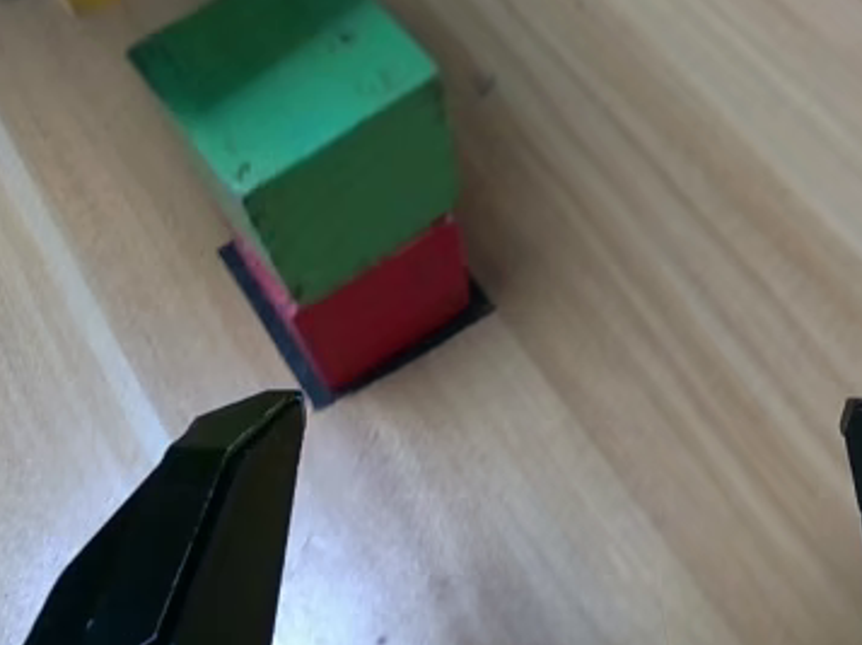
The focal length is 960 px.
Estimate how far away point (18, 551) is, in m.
0.210
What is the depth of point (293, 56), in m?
0.163
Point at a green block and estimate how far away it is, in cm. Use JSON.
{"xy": [305, 97], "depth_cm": 15.9}
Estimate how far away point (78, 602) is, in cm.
8.2
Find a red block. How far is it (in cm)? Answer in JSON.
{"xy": [414, 291], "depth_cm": 20.6}
